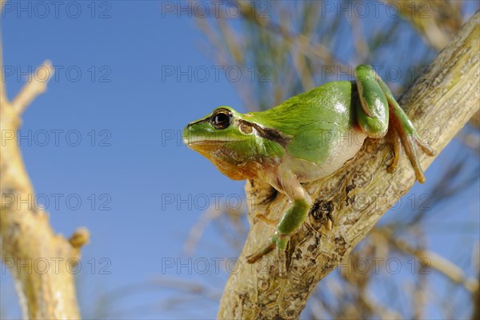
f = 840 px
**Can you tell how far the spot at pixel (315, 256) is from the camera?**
15.4 centimeters

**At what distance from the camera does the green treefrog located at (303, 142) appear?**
15.5 centimeters

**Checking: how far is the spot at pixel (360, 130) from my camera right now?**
16.0 centimeters

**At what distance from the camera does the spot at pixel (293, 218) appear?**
15.0 centimeters

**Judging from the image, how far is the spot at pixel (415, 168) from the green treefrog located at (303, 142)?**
2.3 centimeters

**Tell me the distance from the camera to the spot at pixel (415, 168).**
16.0 centimeters

